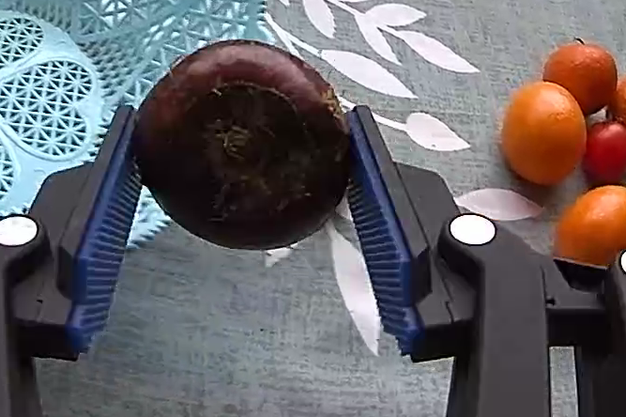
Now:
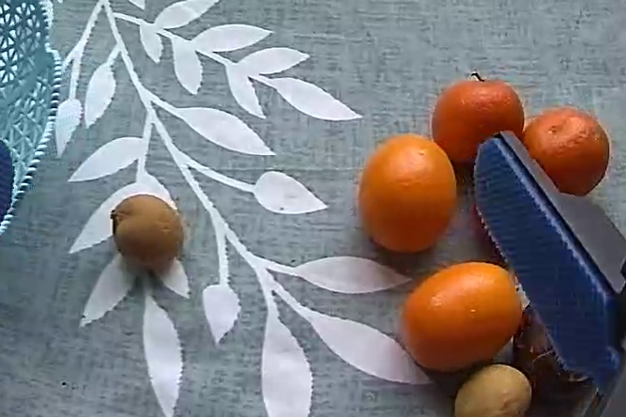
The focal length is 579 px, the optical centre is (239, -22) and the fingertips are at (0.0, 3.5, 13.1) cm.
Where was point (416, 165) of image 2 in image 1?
[561, 105]
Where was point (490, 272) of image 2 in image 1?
out of view
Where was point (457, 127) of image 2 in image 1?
[575, 79]
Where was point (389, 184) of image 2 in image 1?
[533, 122]
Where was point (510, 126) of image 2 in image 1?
[612, 83]
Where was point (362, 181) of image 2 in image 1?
[505, 121]
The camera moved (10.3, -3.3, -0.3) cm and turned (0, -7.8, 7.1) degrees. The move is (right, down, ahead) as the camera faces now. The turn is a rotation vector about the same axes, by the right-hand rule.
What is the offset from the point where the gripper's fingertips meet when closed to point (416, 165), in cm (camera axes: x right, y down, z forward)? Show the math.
In image 1: (561, 105)
Lens distortion: too large to triangulate
Depth ~ 19.1 cm
Right of the camera ~ 6.3 cm
Down from the camera ~ 6.6 cm
From the fingertips = (right, down, depth) - fingertips = (6.3, 6.6, 19.1) - (0.0, 3.5, 13.1) = (6.3, 3.1, 6.0) cm
Between the fingers? no
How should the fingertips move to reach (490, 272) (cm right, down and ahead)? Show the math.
In image 1: out of view, so can't triangulate
Depth ~ 15.8 cm
Right of the camera ~ 8.2 cm
Down from the camera ~ 9.6 cm
From the fingertips = (right, down, depth) - fingertips = (8.2, 9.6, 15.8) - (0.0, 3.5, 13.1) = (8.2, 6.1, 2.7) cm
Between the fingers? no
